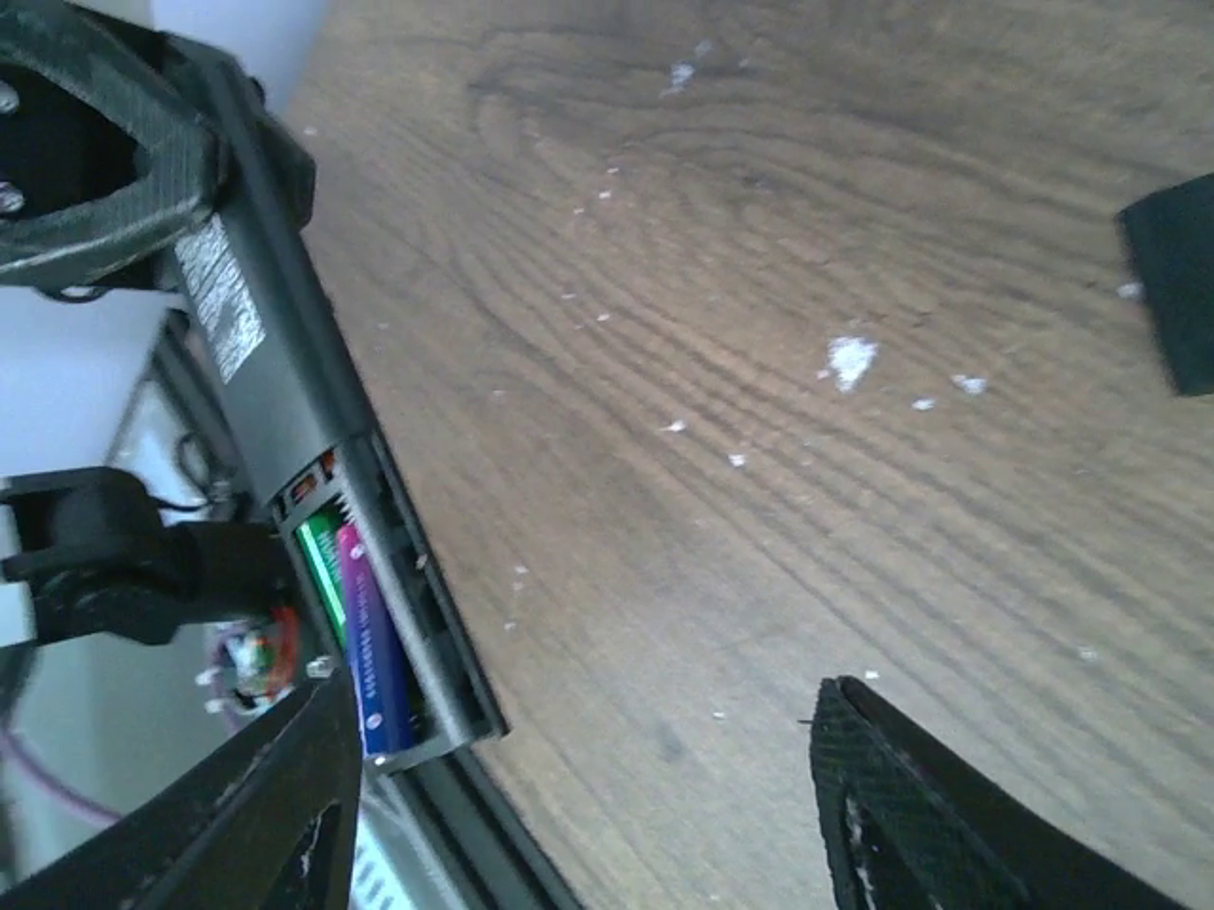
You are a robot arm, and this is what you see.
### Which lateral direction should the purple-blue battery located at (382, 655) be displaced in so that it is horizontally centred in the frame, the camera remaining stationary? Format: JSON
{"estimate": "right"}

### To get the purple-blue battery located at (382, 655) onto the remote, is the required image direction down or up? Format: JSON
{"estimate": "up"}

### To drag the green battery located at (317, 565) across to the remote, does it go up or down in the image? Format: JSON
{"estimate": "up"}

